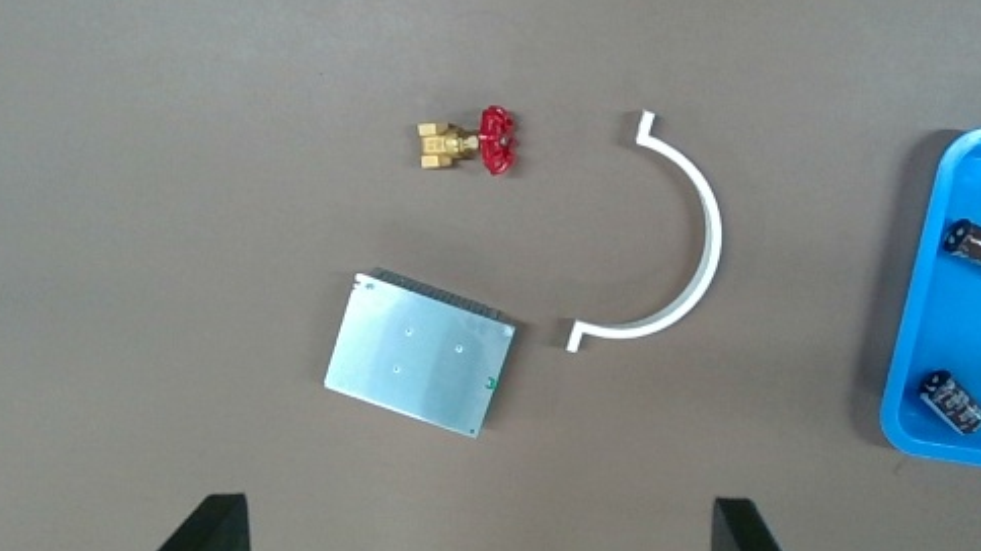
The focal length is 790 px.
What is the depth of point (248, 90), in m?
0.63
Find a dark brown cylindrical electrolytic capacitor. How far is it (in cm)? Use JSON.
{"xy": [965, 240], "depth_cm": 59.9}
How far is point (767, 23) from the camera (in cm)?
60.4
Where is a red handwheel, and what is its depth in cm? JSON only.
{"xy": [497, 142], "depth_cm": 58.6}
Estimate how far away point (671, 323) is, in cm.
62.0
